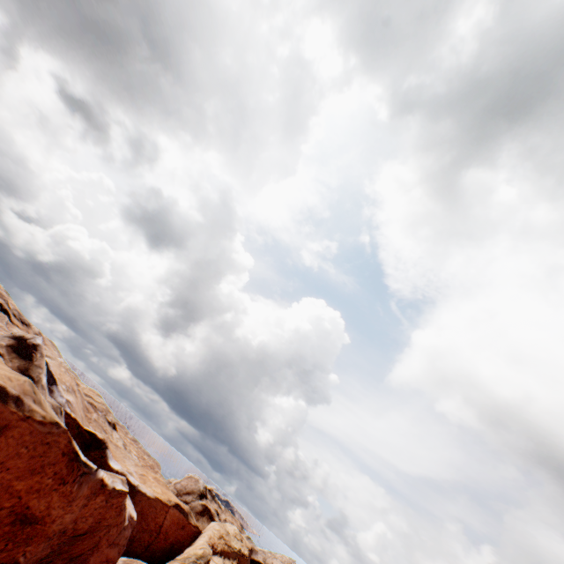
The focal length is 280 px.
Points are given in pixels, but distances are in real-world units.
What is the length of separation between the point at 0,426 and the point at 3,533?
525 centimetres

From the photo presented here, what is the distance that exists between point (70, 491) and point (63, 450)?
2.56 meters

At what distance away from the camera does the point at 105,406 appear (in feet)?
135

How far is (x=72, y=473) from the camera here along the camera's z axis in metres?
11.5

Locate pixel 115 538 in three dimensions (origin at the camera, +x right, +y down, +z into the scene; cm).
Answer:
(-1047, 1611, 1769)

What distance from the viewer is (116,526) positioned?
56.9 ft

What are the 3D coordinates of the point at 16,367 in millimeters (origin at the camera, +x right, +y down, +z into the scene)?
(-19624, 6346, 20828)

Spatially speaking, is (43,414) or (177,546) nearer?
(43,414)

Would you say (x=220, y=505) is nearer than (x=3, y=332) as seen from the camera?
No

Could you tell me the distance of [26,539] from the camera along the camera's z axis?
11.0 m

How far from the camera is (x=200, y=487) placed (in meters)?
47.9

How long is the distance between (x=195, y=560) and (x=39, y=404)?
90.7 feet

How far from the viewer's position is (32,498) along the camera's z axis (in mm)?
10297

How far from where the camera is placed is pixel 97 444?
1111 inches

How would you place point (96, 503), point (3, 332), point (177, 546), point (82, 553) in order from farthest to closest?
point (177, 546) > point (3, 332) > point (82, 553) > point (96, 503)

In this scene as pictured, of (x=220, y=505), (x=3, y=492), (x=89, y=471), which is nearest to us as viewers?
(x=3, y=492)

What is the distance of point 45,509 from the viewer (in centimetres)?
1106

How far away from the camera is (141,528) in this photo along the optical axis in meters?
27.8

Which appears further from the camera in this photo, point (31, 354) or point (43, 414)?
point (31, 354)

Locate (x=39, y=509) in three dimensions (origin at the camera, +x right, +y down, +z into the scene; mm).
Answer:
(-9309, 8734, 10812)

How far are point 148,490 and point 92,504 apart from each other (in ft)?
61.9

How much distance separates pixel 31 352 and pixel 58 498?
1590 cm

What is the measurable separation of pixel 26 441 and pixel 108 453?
948 inches
